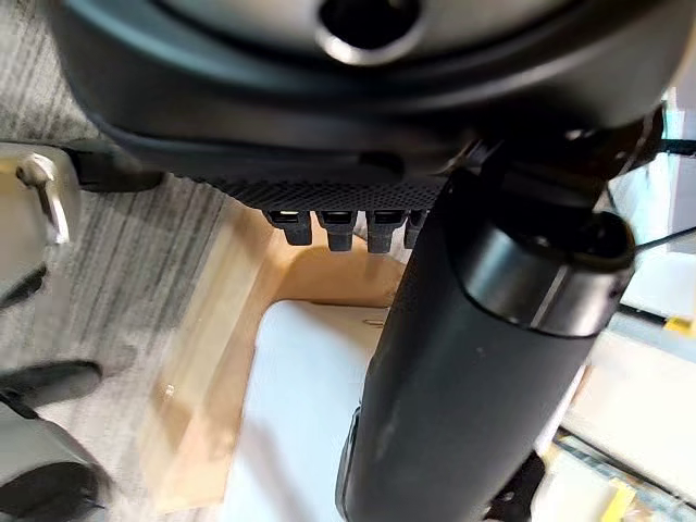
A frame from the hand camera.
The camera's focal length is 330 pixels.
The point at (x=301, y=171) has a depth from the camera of 0.06m.
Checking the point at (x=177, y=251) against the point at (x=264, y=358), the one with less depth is the point at (x=264, y=358).
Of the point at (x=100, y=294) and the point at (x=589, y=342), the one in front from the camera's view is the point at (x=589, y=342).
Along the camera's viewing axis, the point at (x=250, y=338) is 0.49m out.
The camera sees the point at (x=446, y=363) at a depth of 0.07m.
